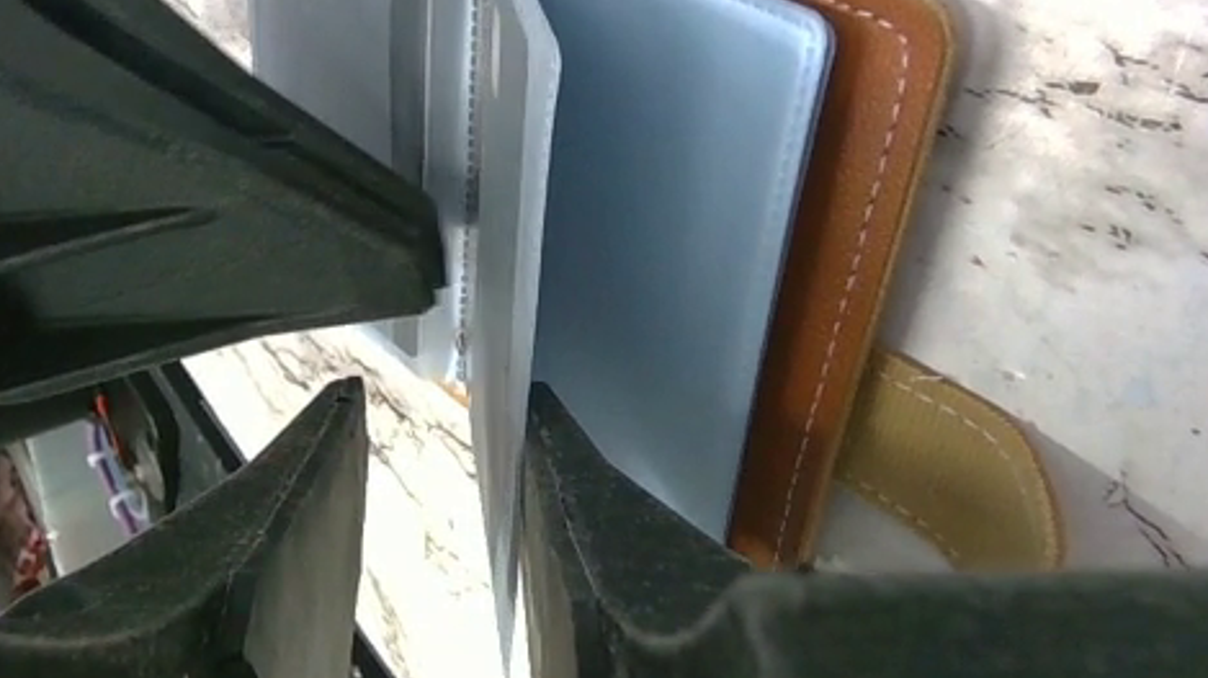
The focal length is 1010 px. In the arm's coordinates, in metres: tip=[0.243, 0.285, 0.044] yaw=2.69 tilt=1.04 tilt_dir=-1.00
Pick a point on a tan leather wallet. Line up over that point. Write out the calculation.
Tan leather wallet: at (941, 457)
Going straight down, the gripper lands at: (553, 361)
Gap right in the picture ≈ 0.060 m
Gap up in the picture ≈ 0.010 m, ignoring height (the point only appears below the landing spot because of the viewpoint)
Picture right, in the arm's axes = (cos(yaw), sin(yaw)) = (cos(2.69), sin(2.69)) = (-0.900, 0.436)
Picture up, in the arm's axes = (-sin(yaw), cos(yaw)) = (-0.436, -0.900)
Move = gap right × picture right + gap up × picture up = 0.060 × (-0.900, 0.436) + 0.010 × (-0.436, -0.900) = (-0.058, 0.017) m
Target = tip + move = (0.243, 0.285) + (-0.058, 0.017) = (0.185, 0.302) m
Distance to move = √((-0.058)² + 0.017²) = 0.060 m
Already lined up (within 0.02 m)? 0.060 ≥ 0.02, so no
